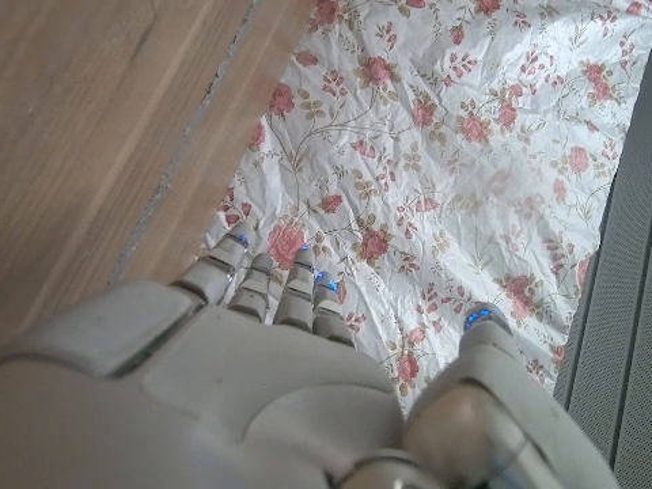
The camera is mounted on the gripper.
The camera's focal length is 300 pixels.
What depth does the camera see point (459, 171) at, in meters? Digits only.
0.659
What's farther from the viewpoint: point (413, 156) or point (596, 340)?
point (596, 340)
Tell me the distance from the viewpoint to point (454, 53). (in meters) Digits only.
0.657
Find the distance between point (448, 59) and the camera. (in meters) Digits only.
0.655
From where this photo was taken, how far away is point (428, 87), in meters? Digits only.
0.650
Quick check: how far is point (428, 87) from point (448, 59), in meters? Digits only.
0.075
